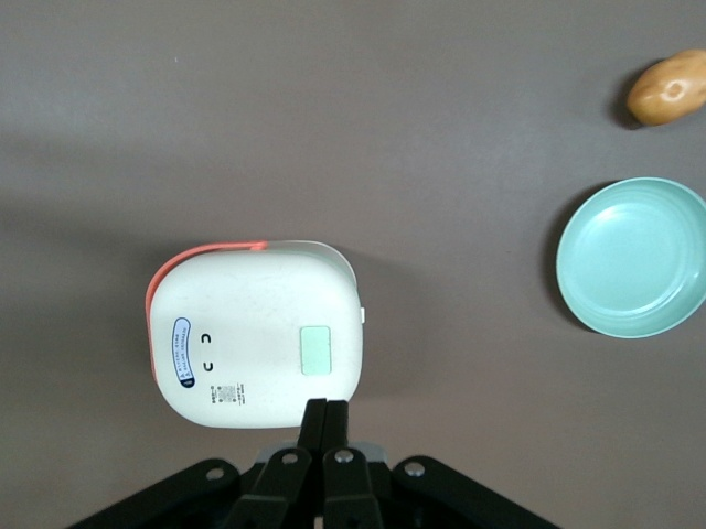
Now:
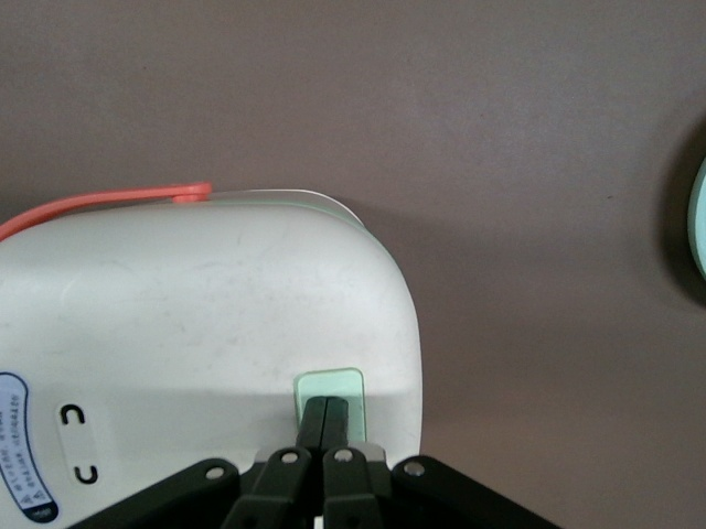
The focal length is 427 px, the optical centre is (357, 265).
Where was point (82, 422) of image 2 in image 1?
[209, 342]
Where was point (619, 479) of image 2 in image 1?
[524, 446]
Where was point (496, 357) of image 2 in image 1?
[436, 352]
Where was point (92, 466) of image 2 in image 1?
[211, 363]
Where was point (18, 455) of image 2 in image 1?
[182, 354]
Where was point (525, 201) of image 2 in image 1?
[453, 252]
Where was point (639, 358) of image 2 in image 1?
[534, 359]
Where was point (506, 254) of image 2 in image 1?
[441, 284]
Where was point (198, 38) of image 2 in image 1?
[261, 153]
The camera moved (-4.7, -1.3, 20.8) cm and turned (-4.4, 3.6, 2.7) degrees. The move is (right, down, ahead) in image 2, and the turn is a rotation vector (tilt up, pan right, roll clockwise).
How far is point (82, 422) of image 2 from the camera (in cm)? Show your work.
Same point in image 1: (209, 342)
Lens distortion: small
Without the rotation = (209, 342) rotated by (4.4, -3.6, -2.7) degrees = (183, 318)
Shift in y = 318 - 422 = -104 px
Pixels from centre = 318 - 265 = 53 px
Depth = (focal length × move down - pixels from centre × move ahead) / shift = (427 × (-1.3) - 53 × 20.8) / (-104) = (-555.1 - 1102.4) / (-104) = -1657.5 / (-104) = 15.9 cm
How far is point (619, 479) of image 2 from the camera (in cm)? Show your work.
Same point in image 1: (524, 446)
Lens distortion: small
Without the rotation = (524, 446) rotated by (4.4, -3.6, -2.7) degrees = (497, 398)
Shift in x = 497 - 619 = -122 px
Pixels from centre = 497 - 357 = 140 px
Depth = (focal length × move right - pixels from centre × move ahead) / shift = (427 × (-4.7) - 140 × 20.8) / (-122) = (-2006.9 - 2912) / (-122) = -4918.9 / (-122) = 40.3 cm
